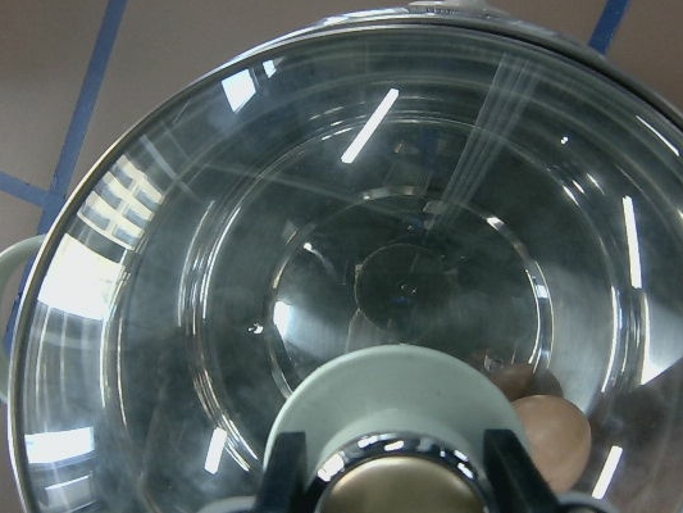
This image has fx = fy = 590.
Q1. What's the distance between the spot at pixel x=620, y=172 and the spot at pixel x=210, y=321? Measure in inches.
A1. about 7.0 inches

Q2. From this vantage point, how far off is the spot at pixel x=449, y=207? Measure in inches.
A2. about 10.4 inches

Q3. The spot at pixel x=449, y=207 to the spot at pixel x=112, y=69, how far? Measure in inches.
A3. about 7.7 inches

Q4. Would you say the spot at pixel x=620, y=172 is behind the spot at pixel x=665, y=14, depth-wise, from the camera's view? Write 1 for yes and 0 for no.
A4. 0

